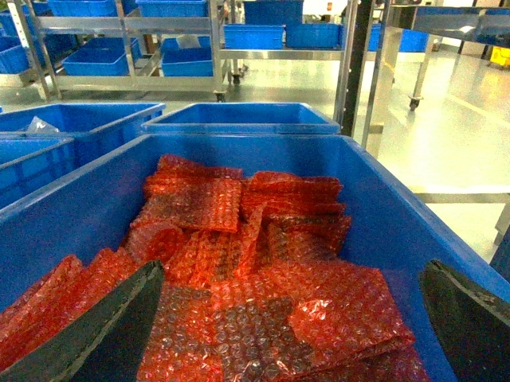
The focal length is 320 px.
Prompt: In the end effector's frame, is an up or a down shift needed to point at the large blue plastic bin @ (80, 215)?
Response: down

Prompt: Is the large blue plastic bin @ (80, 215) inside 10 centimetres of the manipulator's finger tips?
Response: no

